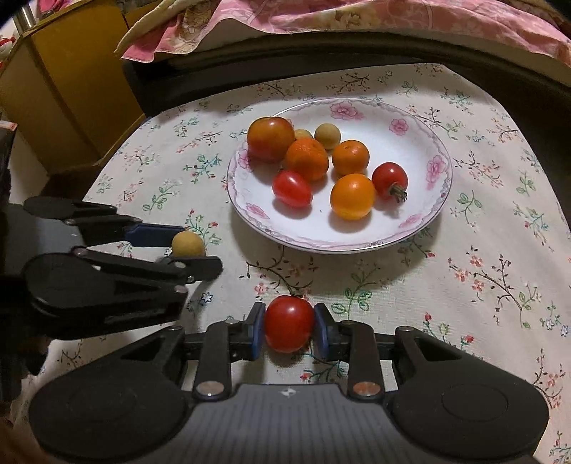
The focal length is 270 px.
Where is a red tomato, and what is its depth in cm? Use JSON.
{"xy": [289, 328], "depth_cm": 13.1}
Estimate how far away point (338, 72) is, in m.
0.306
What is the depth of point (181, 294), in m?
0.137
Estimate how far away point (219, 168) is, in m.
0.273
